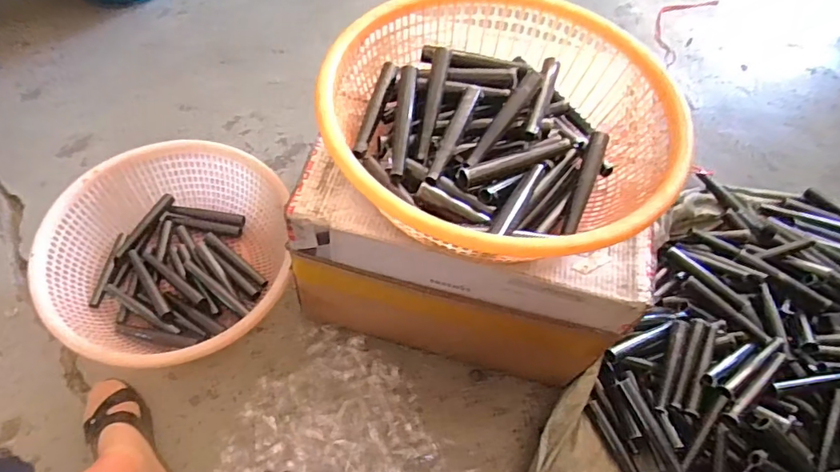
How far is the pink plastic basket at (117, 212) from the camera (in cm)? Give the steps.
Endpoints: (27, 258), (290, 256)
Physical span ~ 44.1 cm
Span in the image = sqrt((290 - 27)**2 + (258 - 256)**2) = 263 px
Focal length ~ 500 px
Distance = focal length * physical span / span in the image = 500 * 44.1 / 263 = 83.8 cm
